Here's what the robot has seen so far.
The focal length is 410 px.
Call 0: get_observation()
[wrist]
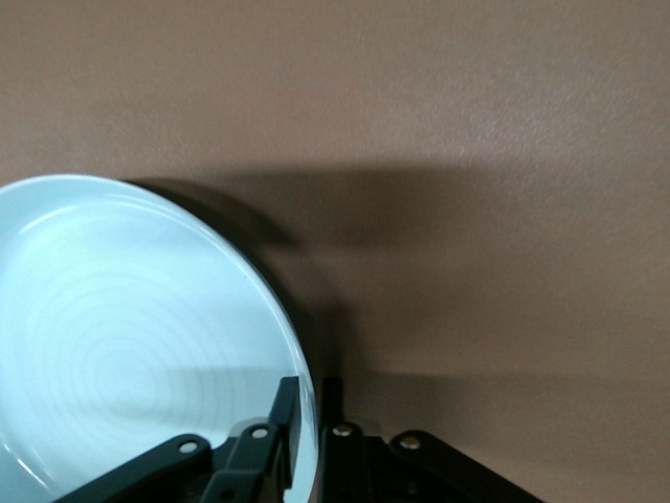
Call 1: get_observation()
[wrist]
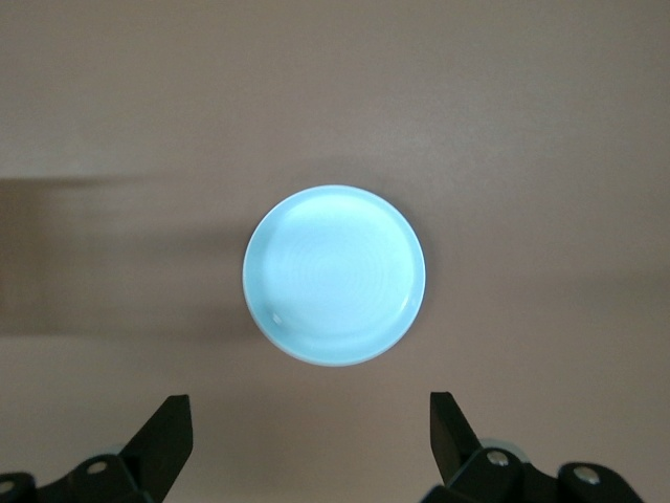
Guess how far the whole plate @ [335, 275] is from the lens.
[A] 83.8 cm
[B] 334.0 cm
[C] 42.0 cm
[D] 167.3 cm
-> [C] 42.0 cm
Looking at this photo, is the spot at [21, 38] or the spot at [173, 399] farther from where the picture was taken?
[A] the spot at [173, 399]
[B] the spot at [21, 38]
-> [B] the spot at [21, 38]
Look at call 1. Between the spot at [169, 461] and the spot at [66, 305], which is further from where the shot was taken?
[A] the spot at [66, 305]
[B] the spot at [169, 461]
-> [A] the spot at [66, 305]
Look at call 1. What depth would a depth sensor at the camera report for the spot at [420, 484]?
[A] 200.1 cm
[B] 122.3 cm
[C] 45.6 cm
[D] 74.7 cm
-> [C] 45.6 cm
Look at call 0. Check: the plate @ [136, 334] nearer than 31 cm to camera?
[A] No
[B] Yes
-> [B] Yes
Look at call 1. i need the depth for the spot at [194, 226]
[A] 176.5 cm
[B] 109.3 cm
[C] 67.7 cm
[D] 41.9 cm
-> [D] 41.9 cm
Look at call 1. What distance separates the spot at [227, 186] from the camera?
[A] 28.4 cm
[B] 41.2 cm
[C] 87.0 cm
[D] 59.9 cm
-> [B] 41.2 cm
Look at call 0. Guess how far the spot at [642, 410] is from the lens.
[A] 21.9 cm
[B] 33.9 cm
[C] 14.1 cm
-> [C] 14.1 cm
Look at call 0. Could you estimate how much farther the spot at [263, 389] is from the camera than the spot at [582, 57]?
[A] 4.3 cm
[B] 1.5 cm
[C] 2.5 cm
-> [A] 4.3 cm
